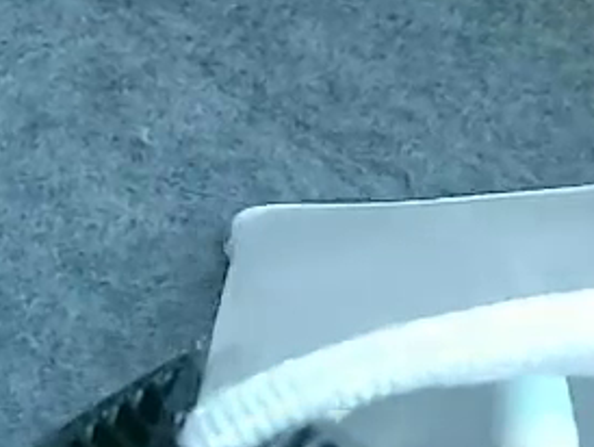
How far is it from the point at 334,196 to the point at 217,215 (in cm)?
3.7

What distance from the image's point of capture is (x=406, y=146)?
0.31 m

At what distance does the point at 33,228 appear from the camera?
301 millimetres

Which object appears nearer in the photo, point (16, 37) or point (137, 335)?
point (137, 335)

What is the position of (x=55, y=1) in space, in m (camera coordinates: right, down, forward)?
(-0.080, -0.074, 0.323)

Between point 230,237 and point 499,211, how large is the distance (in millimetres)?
81

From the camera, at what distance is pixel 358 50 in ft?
1.06

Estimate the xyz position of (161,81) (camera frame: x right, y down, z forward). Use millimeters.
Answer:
(-44, -46, 316)

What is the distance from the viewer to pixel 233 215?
304mm

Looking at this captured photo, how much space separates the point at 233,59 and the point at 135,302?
8.6cm

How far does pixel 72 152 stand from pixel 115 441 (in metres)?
0.21

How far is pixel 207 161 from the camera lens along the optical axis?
309 millimetres

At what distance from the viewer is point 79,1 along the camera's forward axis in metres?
0.32

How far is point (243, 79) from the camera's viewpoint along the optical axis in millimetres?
318

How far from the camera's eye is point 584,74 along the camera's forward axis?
1.058 feet

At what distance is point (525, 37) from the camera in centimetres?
32.6

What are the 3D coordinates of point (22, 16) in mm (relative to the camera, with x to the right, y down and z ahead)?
(-91, -69, 321)

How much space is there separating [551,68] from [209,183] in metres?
0.12
